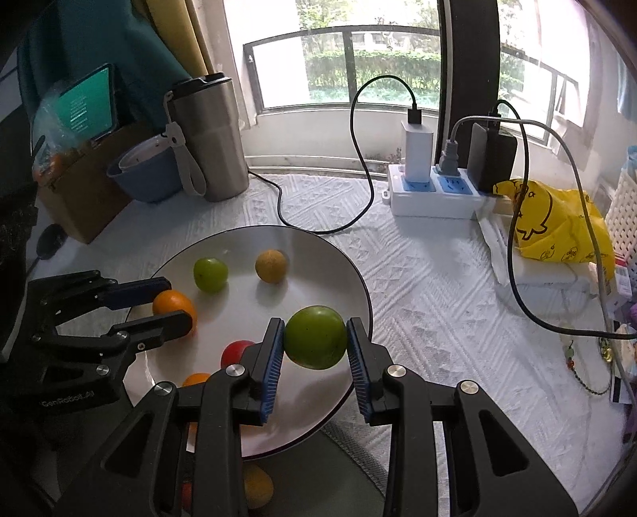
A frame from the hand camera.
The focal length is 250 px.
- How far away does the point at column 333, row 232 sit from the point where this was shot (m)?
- ~0.228 m
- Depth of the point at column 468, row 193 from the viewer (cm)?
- ~20.5 cm
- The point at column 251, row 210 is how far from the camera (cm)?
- ~27.5 cm
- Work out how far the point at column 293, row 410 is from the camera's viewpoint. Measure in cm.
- ~11.3 cm
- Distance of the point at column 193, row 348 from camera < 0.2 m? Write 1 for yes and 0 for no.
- 1
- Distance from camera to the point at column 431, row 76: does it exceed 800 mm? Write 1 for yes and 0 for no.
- 1
